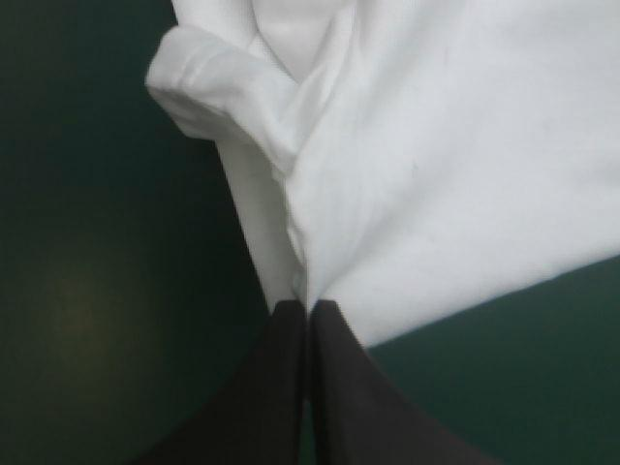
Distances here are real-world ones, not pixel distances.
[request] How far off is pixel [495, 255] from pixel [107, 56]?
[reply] 7.5in
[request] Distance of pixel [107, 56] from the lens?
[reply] 8.5in
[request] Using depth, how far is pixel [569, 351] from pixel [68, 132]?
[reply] 9.8in
